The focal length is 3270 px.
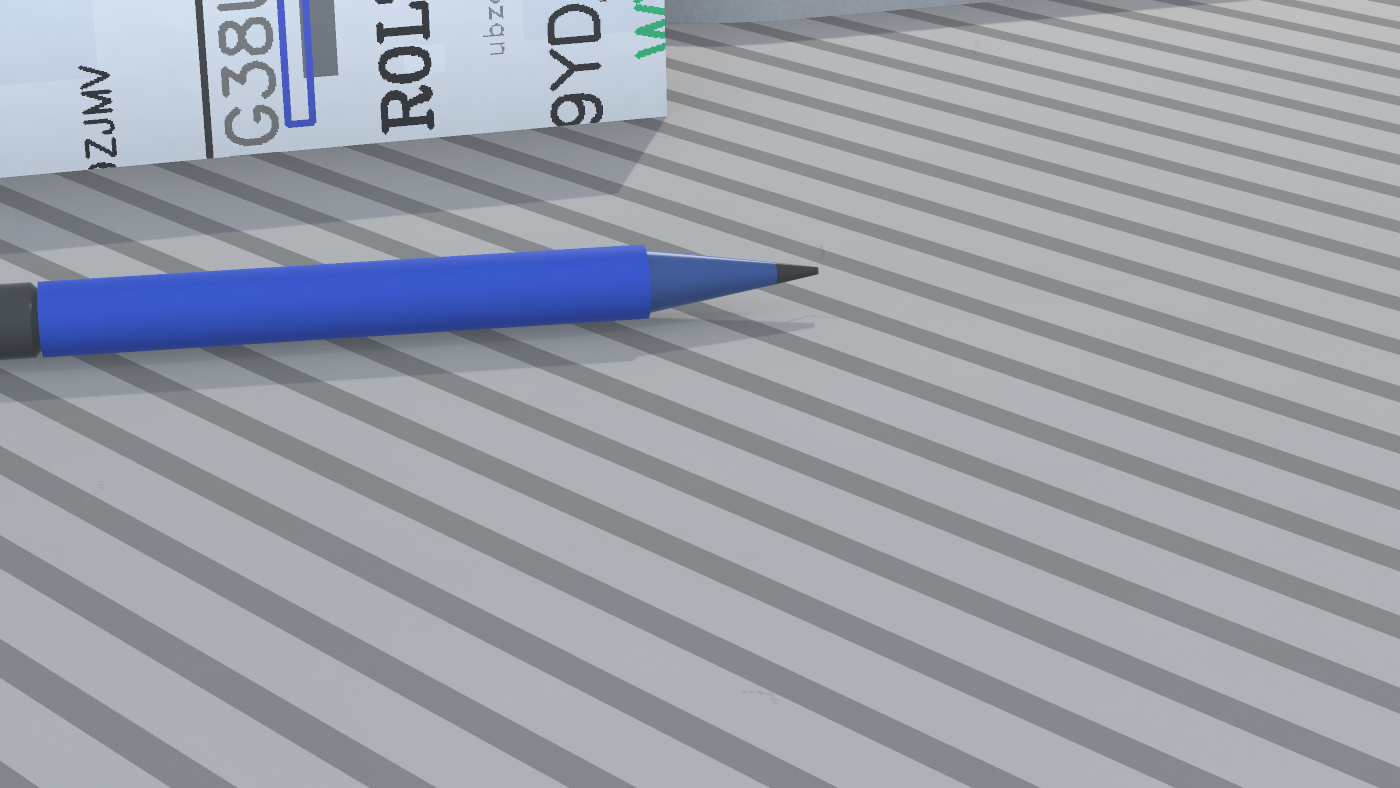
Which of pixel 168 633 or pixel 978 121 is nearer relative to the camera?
pixel 168 633

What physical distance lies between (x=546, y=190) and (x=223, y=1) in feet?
0.20

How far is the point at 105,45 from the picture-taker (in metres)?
0.52

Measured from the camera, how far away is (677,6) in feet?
2.00

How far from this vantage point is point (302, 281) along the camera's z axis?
1.423 feet

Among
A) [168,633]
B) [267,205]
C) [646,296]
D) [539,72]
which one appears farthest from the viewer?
[539,72]

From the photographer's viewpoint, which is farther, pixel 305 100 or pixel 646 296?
pixel 305 100

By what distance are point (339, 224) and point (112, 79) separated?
54mm

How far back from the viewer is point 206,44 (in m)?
0.52

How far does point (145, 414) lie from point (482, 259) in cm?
5.2

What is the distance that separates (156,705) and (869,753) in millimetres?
73

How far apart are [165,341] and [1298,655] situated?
6.57 inches

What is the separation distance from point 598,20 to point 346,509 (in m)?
0.17

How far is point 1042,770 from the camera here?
31.3 centimetres

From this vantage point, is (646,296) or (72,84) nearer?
(646,296)

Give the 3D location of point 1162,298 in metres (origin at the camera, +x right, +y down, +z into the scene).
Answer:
(0.064, -0.013, 0.449)

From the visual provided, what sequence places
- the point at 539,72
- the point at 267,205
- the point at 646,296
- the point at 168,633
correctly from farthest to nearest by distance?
1. the point at 539,72
2. the point at 267,205
3. the point at 646,296
4. the point at 168,633

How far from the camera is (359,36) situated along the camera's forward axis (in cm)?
52.7

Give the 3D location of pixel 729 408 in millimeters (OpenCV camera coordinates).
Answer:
(4, 2, 411)

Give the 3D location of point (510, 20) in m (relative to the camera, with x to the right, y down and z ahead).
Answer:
(-0.031, -0.061, 0.533)

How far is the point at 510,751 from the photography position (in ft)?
1.05

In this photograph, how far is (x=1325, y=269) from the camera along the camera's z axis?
0.46 meters

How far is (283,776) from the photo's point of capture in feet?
1.03
